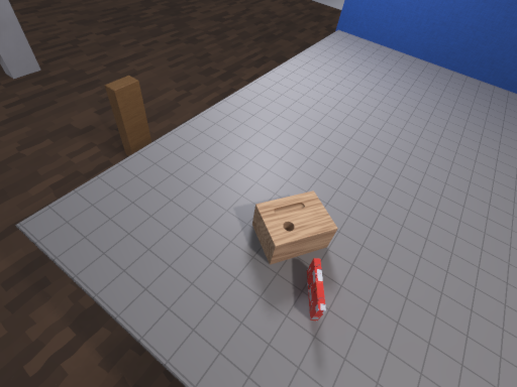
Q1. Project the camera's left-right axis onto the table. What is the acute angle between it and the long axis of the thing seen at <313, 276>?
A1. 88°

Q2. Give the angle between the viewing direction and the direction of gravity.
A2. 41°

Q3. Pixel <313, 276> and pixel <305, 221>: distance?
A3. 9.7 cm

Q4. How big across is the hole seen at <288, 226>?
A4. 2.0 cm

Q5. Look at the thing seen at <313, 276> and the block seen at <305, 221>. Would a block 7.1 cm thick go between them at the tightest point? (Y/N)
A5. N

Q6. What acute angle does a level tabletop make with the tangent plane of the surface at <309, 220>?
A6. 0°

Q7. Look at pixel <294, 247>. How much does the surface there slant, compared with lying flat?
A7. 90°

